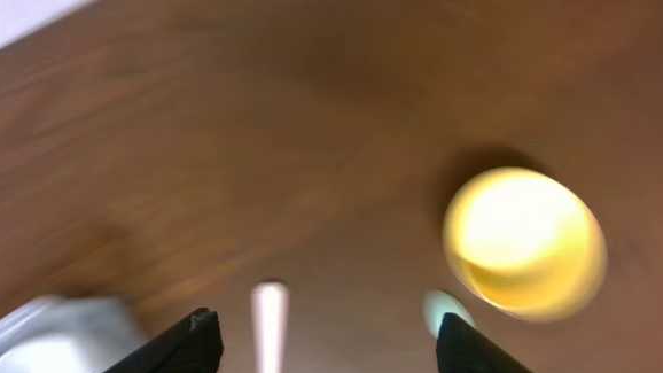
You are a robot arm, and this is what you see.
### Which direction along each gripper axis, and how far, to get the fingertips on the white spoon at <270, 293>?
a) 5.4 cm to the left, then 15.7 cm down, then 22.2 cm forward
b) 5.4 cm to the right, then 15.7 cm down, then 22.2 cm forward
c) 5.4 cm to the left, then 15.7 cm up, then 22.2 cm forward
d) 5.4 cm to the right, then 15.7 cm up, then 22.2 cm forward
a) 5.4 cm to the left, then 15.7 cm down, then 22.2 cm forward

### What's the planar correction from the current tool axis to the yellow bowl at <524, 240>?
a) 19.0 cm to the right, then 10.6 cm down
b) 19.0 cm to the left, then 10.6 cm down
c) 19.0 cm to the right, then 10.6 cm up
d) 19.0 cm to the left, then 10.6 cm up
a) 19.0 cm to the right, then 10.6 cm down

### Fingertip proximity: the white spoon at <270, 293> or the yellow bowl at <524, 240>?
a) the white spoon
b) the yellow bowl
a) the white spoon

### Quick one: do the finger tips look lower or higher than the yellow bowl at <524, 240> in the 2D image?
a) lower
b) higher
a) lower

